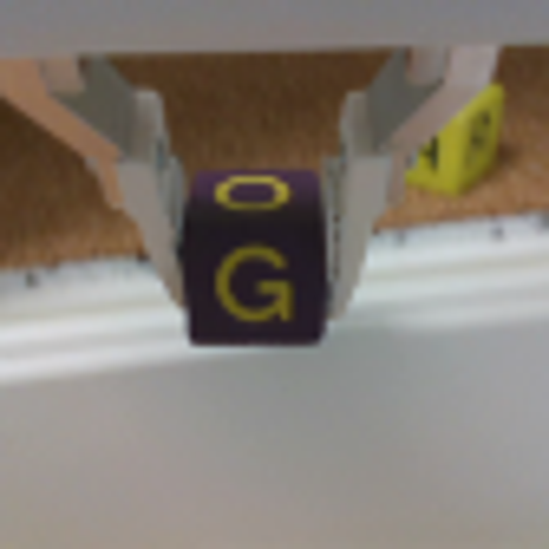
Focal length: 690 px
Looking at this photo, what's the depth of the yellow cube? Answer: 26 cm
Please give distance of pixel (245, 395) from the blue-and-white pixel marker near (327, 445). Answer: No blue-and-white pixel marker in view
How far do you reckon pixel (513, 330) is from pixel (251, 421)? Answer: 9 cm
